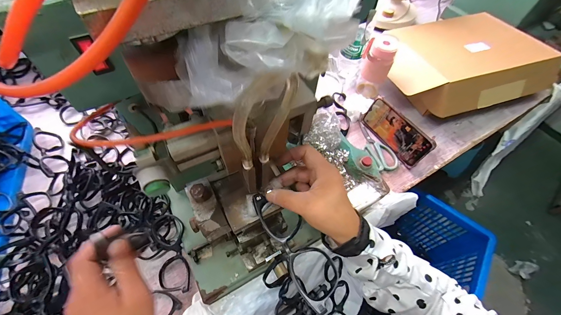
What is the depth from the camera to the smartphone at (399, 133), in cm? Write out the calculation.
Edges: (370, 106), (423, 157)
Actual span across the view: about 16.8 cm
Span in pixels = sqrt((423 - 370)^2 + (157 - 106)^2) = 74 px
Focal length: about 250 px
Depth = focal length * actual span / span in pixels = 250 * 16.8 / 74 = 56.8 cm
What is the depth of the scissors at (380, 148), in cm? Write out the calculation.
Edges: (359, 122), (393, 170)
Actual span across the view: about 13.9 cm
Span in pixels = sqrt((393 - 359)^2 + (170 - 122)^2) = 59 px
Depth = focal length * actual span / span in pixels = 250 * 13.9 / 59 = 58.9 cm
